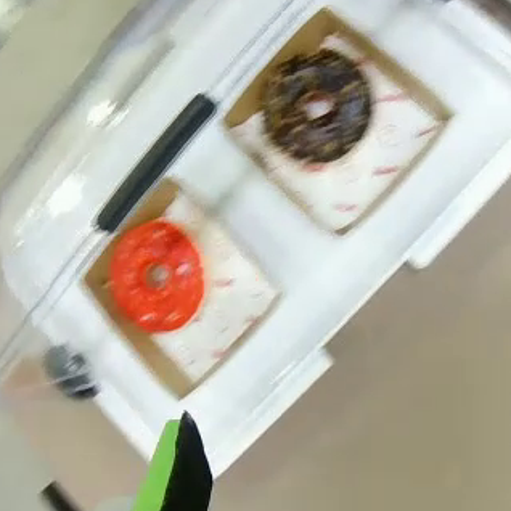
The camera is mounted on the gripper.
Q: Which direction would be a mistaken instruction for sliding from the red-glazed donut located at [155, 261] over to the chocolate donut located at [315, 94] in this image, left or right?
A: left
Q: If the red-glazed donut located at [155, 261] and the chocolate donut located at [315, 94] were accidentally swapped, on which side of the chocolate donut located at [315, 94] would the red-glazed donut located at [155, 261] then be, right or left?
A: right
